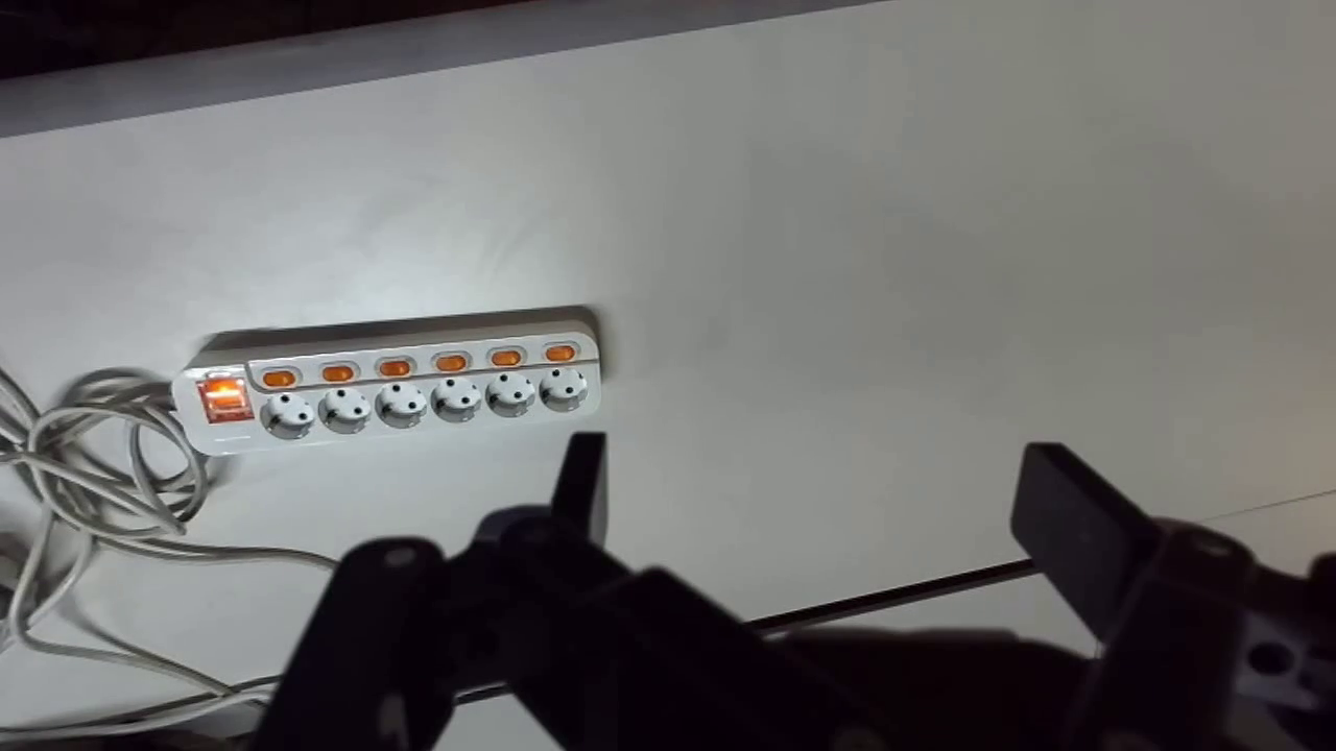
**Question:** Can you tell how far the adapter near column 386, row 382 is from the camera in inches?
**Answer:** 23.3in

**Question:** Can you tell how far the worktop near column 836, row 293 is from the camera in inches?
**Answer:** 26.2in

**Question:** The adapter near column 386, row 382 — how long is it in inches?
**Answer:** 12.5in

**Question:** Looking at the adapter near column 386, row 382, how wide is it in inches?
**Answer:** 3.6in

